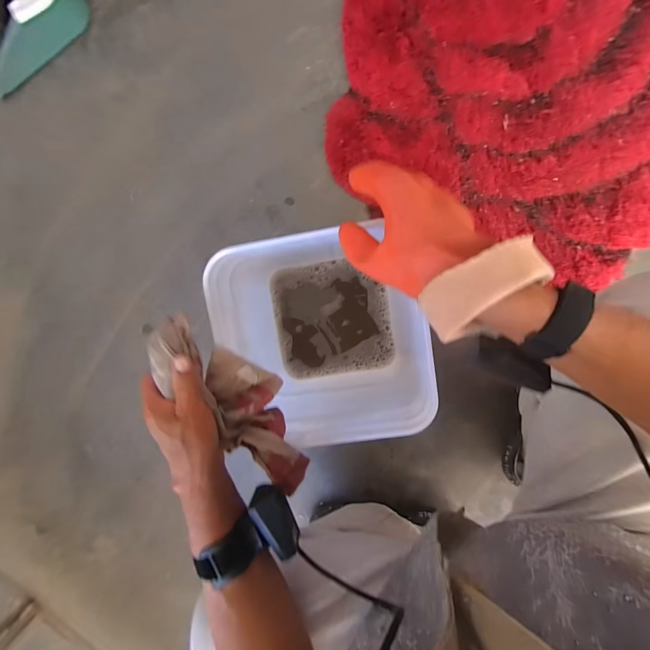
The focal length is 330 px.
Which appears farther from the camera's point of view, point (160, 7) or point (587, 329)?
point (160, 7)

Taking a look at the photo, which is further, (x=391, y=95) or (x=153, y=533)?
(x=153, y=533)

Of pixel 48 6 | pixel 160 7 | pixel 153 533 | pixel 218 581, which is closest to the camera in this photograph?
pixel 218 581

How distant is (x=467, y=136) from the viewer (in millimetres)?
569

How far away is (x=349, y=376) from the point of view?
0.587m

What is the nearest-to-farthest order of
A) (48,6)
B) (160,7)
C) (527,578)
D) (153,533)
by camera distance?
(527,578) → (48,6) → (160,7) → (153,533)

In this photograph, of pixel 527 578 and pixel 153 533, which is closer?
pixel 527 578

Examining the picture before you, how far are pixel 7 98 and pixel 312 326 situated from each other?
0.769 metres

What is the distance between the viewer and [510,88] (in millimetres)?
550

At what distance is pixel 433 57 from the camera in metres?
0.558

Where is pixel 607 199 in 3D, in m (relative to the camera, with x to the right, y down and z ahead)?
(0.483, -0.214, 0.559)

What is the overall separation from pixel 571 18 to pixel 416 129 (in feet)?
0.966

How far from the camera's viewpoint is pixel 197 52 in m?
0.613

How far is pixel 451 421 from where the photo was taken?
670 mm

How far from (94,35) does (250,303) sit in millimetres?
615

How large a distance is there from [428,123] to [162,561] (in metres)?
1.097

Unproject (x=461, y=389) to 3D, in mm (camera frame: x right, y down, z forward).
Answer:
(278, 132, 667)

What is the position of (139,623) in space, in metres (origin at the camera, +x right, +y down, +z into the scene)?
(-0.443, 0.714, 0.783)

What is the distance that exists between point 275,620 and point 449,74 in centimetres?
79.4

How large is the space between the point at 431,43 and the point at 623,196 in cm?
41.6

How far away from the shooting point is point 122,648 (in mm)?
774

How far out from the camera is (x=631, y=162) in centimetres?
55.3

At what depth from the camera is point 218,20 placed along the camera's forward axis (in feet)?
1.955
